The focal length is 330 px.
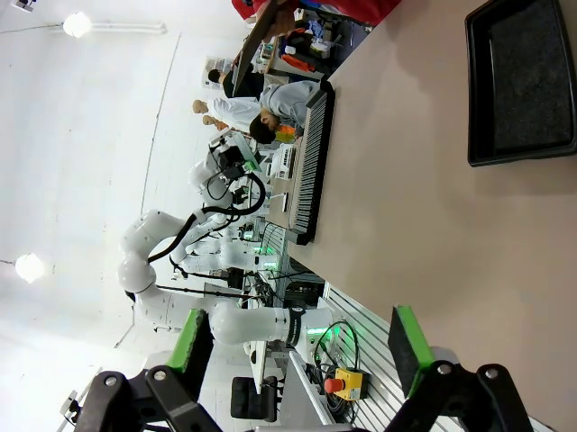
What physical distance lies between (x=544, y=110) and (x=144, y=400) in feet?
1.096

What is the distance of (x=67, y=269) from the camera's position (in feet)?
14.959

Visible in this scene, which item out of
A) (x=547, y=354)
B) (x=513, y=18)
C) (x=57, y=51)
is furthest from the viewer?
(x=57, y=51)

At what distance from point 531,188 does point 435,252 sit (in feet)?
0.524

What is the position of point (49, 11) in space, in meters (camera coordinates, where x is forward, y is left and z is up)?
(3.440, 4.071, 3.606)

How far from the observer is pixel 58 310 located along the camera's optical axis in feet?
14.859

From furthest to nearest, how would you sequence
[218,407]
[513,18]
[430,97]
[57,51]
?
[57,51] > [218,407] > [430,97] > [513,18]

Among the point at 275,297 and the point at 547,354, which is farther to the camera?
the point at 275,297

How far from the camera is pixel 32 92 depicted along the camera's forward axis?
13.137 ft

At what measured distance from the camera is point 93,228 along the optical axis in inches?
181.61

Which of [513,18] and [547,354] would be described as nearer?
[547,354]

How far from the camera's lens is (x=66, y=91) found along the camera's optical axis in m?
4.202

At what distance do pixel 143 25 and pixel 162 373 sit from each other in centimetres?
589.6

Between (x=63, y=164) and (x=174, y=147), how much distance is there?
1.970 m

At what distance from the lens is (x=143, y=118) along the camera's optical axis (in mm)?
4591

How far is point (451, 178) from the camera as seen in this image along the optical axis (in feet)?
1.181

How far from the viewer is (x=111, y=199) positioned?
4.635 meters

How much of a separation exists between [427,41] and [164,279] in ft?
17.509

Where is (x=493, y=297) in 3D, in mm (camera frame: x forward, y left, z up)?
(268, -199, -71)

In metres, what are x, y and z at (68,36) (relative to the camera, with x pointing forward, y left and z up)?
(4.042, 3.905, 3.324)

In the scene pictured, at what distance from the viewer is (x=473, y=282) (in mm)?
299

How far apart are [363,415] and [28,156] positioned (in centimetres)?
600.8

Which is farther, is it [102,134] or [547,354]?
[102,134]
